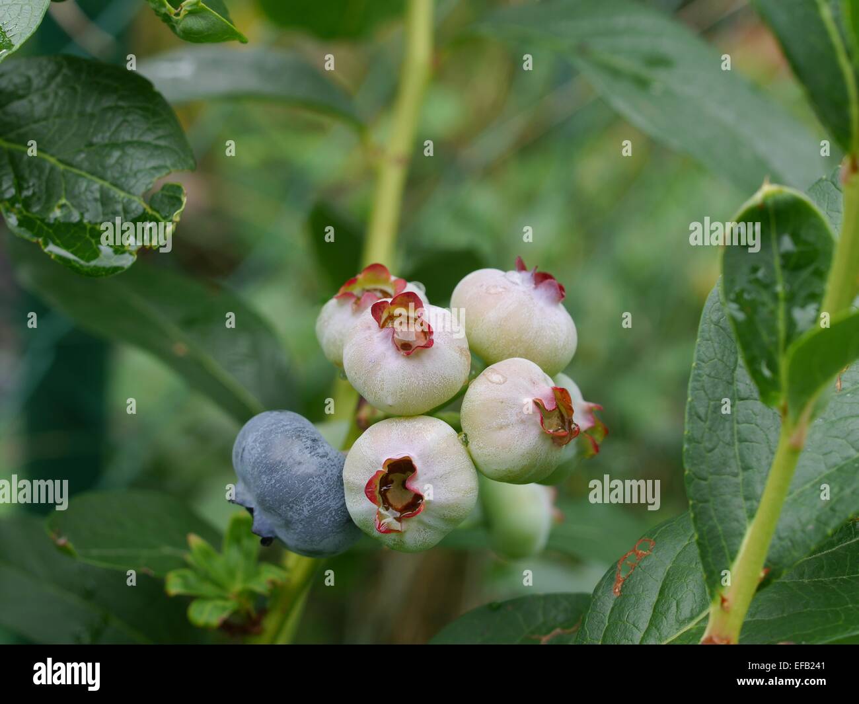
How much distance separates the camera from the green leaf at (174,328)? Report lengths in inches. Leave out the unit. 7.3
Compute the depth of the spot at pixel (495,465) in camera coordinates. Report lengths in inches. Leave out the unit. 4.7
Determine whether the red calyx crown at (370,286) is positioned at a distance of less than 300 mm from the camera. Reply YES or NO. YES
